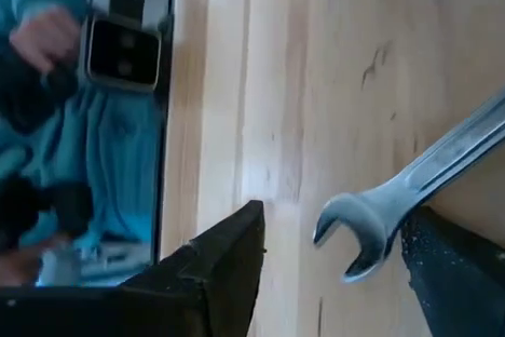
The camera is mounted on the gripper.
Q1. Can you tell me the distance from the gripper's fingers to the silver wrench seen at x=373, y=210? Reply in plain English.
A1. The Euclidean distance from the gripper fingertips to the silver wrench seen at x=373, y=210 is 2.0 cm.

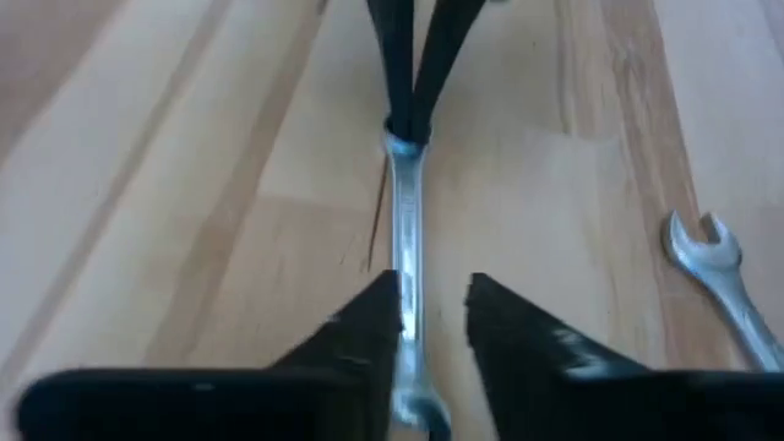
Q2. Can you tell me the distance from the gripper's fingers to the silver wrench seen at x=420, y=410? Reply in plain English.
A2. The Euclidean distance from the gripper fingertips to the silver wrench seen at x=420, y=410 is 3.9 cm.

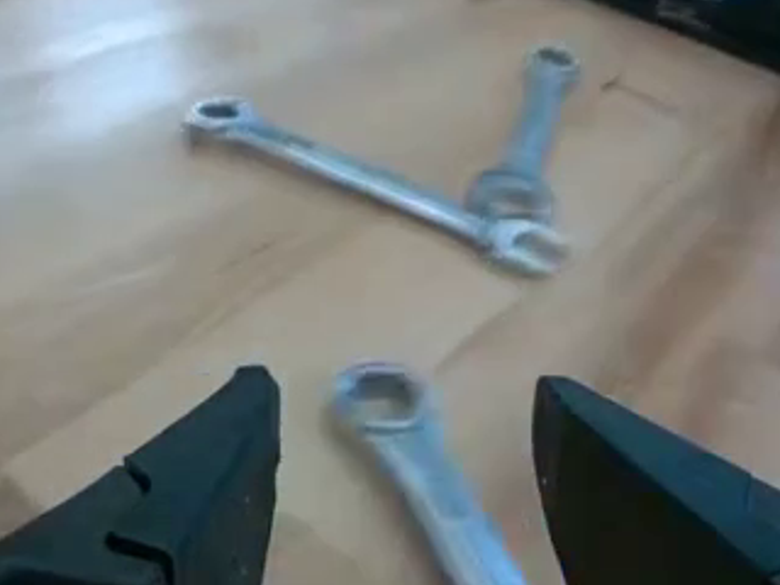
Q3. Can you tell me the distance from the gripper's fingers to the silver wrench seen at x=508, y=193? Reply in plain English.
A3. The Euclidean distance from the gripper fingertips to the silver wrench seen at x=508, y=193 is 16.7 cm.

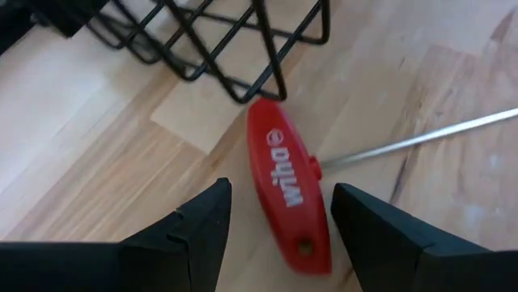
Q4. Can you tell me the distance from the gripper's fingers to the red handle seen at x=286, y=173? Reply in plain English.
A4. The Euclidean distance from the gripper fingertips to the red handle seen at x=286, y=173 is 2.2 cm.

